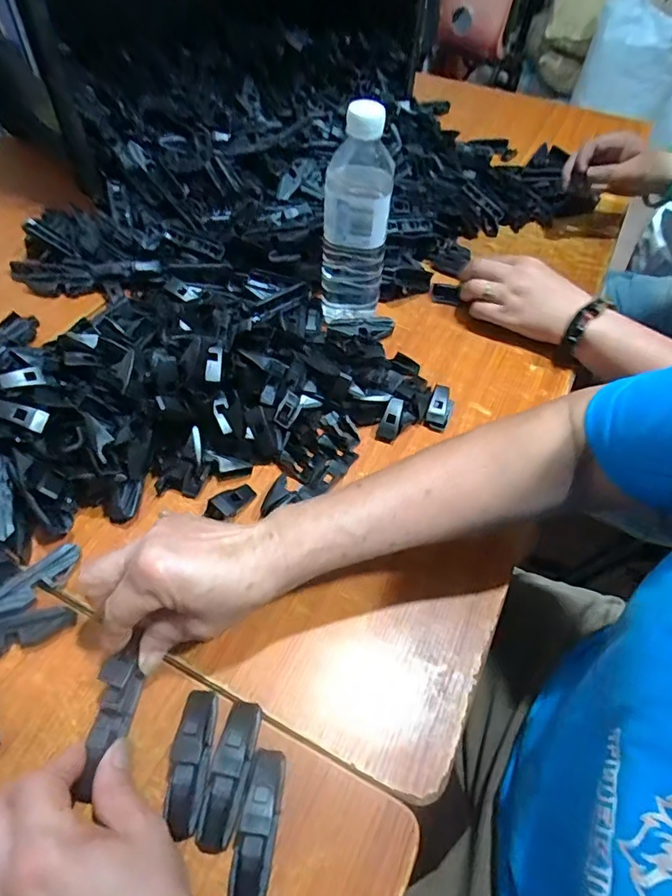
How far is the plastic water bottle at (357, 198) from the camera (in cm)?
51.0
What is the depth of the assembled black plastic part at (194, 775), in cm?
31.3
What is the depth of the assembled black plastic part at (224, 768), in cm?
30.9
